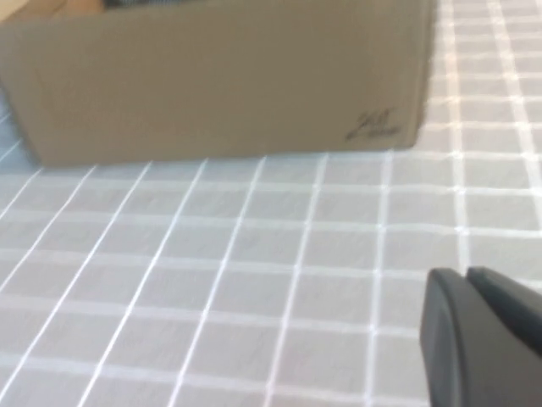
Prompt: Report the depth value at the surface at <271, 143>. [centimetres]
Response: 39.7

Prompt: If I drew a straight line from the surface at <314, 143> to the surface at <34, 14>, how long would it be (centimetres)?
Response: 25.3

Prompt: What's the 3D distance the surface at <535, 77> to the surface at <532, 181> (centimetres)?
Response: 14.1

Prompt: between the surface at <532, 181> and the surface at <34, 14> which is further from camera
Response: surface at <34, 14>

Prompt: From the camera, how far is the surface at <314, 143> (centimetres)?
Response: 39.4

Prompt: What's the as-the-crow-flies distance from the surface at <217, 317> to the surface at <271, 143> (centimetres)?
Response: 15.8

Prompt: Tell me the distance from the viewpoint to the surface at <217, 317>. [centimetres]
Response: 29.3

